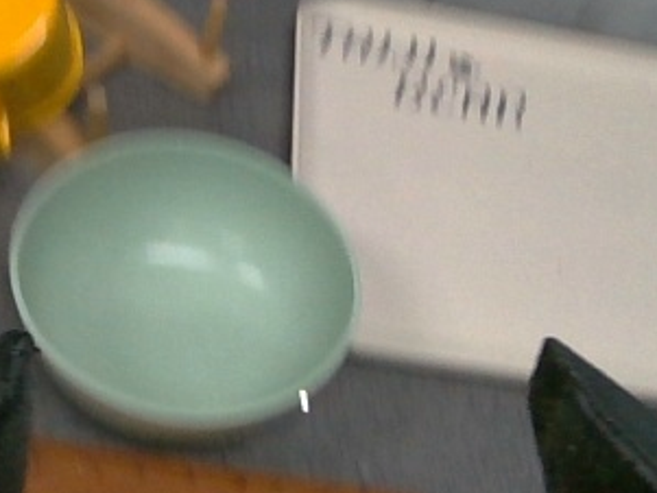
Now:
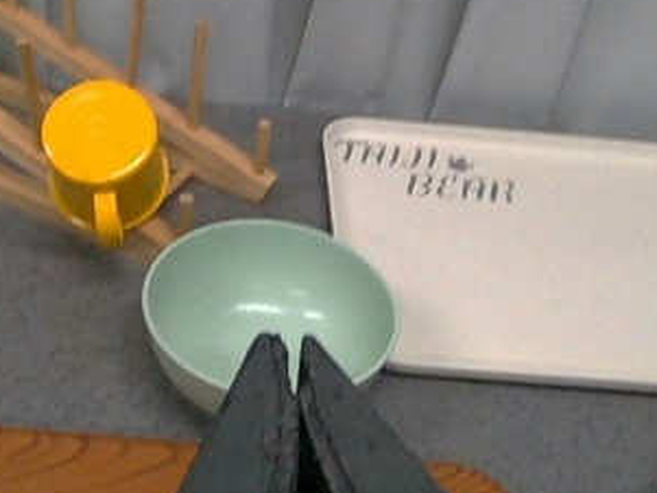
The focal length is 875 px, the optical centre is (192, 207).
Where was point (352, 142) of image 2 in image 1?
[332, 24]
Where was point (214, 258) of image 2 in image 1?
[125, 185]
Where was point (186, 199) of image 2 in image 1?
[96, 99]
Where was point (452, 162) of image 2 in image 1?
[455, 63]
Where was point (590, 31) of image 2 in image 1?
out of view
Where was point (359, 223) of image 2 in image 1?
[328, 139]
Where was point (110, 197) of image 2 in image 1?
out of view
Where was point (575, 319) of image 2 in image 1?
[581, 292]
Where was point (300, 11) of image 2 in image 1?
out of view
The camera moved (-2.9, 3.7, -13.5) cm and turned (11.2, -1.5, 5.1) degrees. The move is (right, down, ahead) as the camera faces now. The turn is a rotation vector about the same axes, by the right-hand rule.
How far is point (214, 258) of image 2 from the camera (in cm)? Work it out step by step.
Match in image 1: (125, 185)
Lens distortion: small
Without the rotation = (125, 185) rotated by (-11.2, 1.5, -5.1) degrees = (153, 362)
Parallax in y = 362 - 258 = 104 px
Pixels from centre = 362 - 207 = 155 px
Depth = (focal length * move down - pixels from centre * move ahead) / parallax = (875 * 3.7 - 155 * (-13.5)) / 104 = (3237.5 - (-2092.5)) / 104 = 5330 / 104 = 51.2 cm
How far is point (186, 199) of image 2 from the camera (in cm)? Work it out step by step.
Match in image 1: (96, 99)
Lens distortion: small
Without the rotation = (96, 99) rotated by (-11.2, 1.5, -5.1) degrees = (118, 278)
Parallax in y = 278 - 199 = 79 px
Pixels from centre = 278 - 207 = 71 px
Depth = (focal length * move down - pixels from centre * move ahead) / parallax = (875 * 3.7 - 71 * (-13.5)) / 79 = (3237.5 - (-958.5)) / 79 = 4196 / 79 = 53.1 cm
